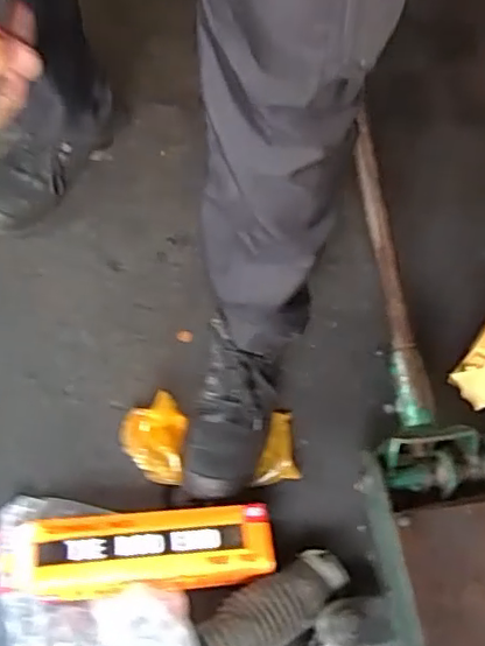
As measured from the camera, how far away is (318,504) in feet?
2.915

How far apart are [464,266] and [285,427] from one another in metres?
0.355

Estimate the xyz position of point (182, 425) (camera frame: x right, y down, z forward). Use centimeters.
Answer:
(-7.8, 13.3, 87.6)

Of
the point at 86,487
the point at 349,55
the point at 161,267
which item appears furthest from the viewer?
the point at 161,267

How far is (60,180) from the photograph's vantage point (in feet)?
3.301

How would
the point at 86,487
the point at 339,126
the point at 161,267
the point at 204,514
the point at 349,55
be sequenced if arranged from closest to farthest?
1. the point at 349,55
2. the point at 339,126
3. the point at 204,514
4. the point at 86,487
5. the point at 161,267

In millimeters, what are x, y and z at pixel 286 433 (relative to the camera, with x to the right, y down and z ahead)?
(55, 143, 883)

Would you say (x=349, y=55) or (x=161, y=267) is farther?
(x=161, y=267)

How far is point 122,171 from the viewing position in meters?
1.081

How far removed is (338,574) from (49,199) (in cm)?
65.3

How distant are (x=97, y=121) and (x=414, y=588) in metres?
0.720

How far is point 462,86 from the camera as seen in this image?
3.563 ft

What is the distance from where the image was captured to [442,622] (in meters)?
0.693

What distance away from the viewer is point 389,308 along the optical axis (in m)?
0.884

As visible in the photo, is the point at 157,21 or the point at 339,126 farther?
the point at 157,21

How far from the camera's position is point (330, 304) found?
3.319 ft

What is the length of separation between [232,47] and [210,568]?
1.737ft

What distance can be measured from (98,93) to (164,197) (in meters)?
0.181

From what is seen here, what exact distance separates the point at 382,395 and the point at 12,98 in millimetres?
679

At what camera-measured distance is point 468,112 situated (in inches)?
42.36

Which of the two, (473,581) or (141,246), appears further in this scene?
(141,246)

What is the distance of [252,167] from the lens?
62.1 centimetres

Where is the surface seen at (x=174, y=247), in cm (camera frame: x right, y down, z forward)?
(-10.3, -10.9, 103.8)
